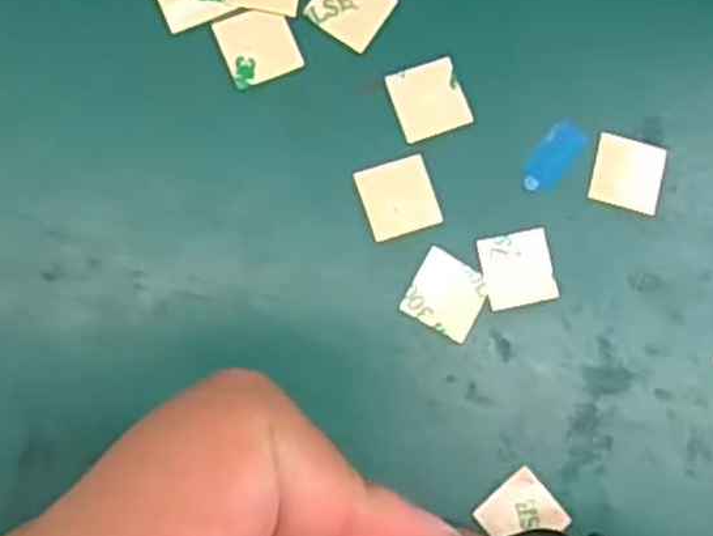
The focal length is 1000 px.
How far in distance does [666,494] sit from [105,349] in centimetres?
12.1

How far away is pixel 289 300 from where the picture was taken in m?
0.206

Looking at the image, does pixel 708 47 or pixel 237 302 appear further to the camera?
pixel 708 47

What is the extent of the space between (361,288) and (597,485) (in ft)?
0.212

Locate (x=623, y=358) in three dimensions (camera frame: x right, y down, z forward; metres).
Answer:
(0.057, 0.019, 0.216)

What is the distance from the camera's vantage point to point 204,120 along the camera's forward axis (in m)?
0.208

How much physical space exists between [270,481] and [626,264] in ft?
0.355

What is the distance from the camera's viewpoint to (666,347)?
218mm

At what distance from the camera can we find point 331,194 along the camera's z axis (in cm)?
21.0

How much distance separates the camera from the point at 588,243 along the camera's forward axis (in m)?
0.218

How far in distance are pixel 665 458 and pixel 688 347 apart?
0.024m

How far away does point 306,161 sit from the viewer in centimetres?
21.0

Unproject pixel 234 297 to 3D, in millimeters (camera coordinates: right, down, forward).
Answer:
(-25, 6, 204)

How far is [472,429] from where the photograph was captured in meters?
0.209

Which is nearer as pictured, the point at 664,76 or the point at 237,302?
the point at 237,302

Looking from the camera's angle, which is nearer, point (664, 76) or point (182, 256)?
point (182, 256)

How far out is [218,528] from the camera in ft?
0.443

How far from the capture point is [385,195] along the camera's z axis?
211 millimetres

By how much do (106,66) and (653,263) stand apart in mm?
124

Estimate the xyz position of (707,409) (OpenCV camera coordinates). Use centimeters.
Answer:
(7.5, 3.0, 21.8)

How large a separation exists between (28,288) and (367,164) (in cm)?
7.4
